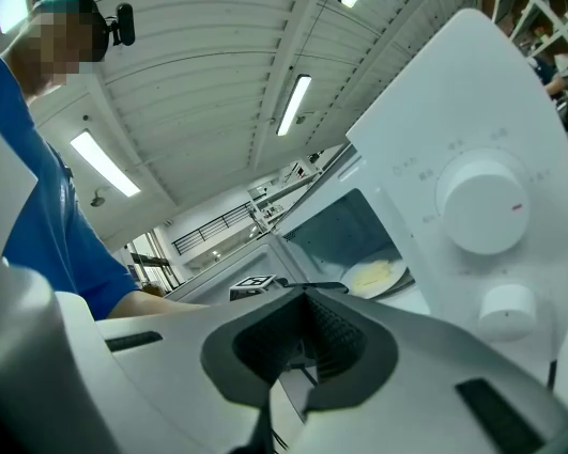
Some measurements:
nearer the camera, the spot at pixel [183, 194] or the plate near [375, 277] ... the plate near [375, 277]
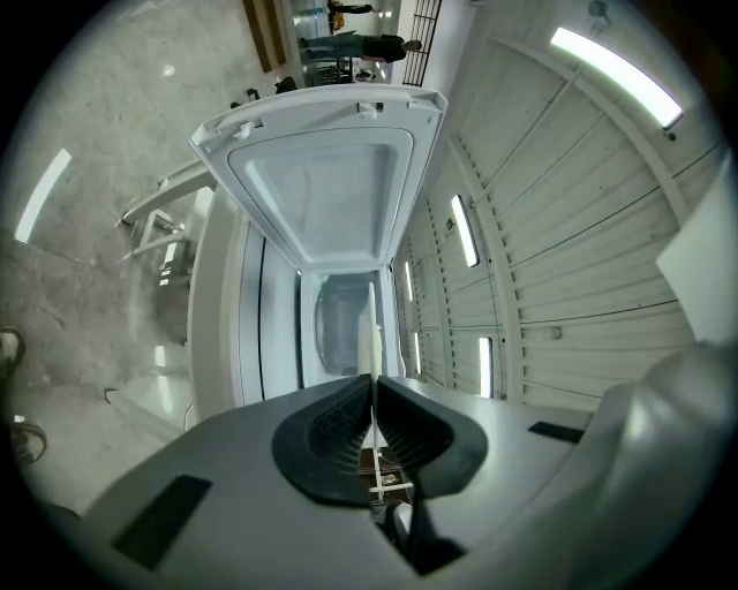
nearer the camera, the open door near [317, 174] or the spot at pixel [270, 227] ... the open door near [317, 174]
